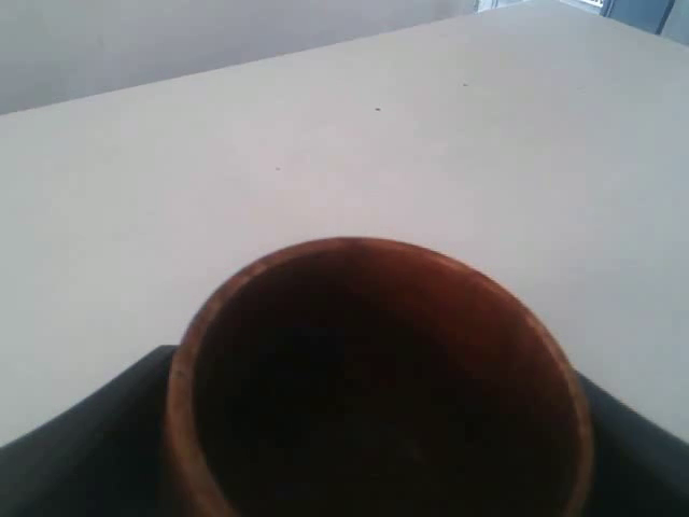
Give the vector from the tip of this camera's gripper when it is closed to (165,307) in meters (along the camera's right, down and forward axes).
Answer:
(-0.074, -0.002, 0.097)

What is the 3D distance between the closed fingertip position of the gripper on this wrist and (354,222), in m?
0.155

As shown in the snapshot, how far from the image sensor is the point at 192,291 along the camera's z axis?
0.736ft

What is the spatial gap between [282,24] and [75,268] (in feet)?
0.944

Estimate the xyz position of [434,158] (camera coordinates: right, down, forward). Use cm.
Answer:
(5.5, -4.6, 32.4)

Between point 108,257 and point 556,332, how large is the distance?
19.5 centimetres

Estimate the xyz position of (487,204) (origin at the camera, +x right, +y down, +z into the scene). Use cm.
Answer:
(7.9, -1.7, 29.1)

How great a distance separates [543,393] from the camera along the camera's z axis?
9.2 cm

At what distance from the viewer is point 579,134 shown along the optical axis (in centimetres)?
36.0

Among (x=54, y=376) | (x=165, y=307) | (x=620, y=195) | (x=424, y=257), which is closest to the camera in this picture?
(x=424, y=257)

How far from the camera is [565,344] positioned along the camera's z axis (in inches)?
8.56

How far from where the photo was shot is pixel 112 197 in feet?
0.885

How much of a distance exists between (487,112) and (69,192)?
27.0 cm

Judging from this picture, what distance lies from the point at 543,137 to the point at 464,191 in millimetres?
94

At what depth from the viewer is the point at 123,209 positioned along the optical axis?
0.862ft

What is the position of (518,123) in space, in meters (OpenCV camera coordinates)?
(0.120, -0.077, 0.366)

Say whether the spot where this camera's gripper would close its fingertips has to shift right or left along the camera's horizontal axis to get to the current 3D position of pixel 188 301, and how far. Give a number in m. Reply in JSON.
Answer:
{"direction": "left", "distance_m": 0.066}

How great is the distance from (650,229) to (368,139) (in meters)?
0.166

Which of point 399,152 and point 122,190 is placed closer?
point 122,190

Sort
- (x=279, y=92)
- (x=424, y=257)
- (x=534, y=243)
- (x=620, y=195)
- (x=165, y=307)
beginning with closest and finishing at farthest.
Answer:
(x=424, y=257)
(x=165, y=307)
(x=534, y=243)
(x=620, y=195)
(x=279, y=92)

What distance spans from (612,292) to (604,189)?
0.091 metres

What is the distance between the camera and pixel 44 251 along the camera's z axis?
0.236 metres

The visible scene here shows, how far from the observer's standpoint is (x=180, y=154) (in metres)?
0.305

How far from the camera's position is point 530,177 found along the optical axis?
314 millimetres

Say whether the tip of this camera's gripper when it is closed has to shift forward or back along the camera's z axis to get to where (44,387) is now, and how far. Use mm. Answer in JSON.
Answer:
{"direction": "forward", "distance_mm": 65}

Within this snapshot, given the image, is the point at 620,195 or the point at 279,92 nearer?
the point at 620,195

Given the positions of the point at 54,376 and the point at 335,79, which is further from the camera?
the point at 335,79
